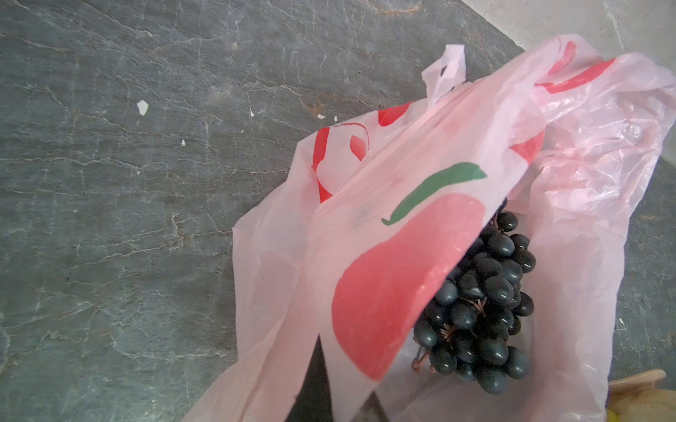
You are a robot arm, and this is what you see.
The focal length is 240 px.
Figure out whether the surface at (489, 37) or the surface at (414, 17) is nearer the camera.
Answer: The surface at (414, 17).
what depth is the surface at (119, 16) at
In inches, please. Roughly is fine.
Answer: 7 inches.
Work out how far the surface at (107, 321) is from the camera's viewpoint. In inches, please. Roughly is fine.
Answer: 5 inches.
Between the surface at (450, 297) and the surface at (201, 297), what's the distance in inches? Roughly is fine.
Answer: 7 inches.
